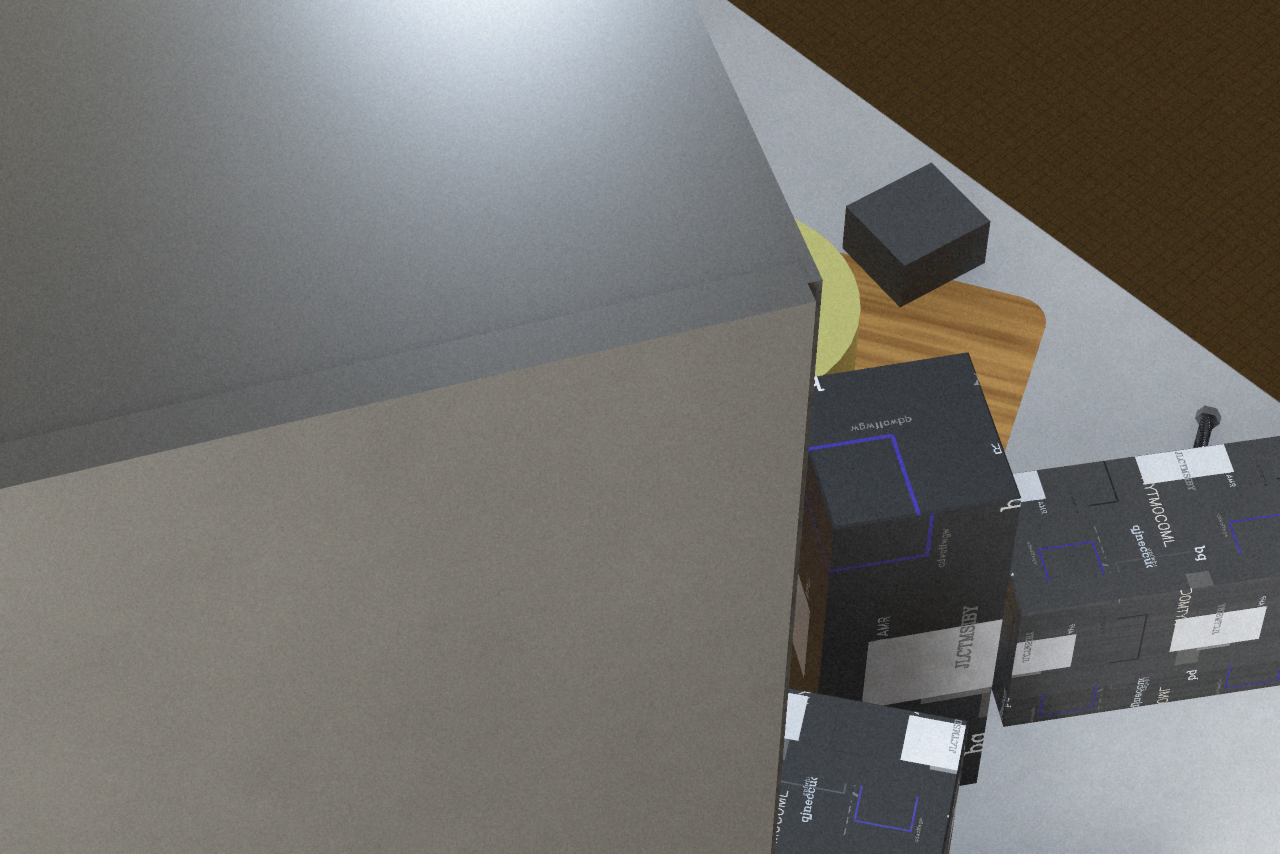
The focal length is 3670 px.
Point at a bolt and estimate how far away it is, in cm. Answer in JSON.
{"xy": [1206, 425], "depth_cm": 157.0}
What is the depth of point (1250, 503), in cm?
145.5
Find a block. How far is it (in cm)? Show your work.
Location: (915, 234)
Endpoints: (858, 264), (973, 204)
Apparent span = sqrt((973 - 858)^2 + (264 - 204)^2) = 130 px
True span ≈ 5.7 cm
Distance = focal length * true span / apparent span = 3670 * 5.7 / 130 = 160.9 cm
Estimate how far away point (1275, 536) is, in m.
1.445
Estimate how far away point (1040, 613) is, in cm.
142.0
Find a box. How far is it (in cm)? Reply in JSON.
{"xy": [905, 543], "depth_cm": 132.4}
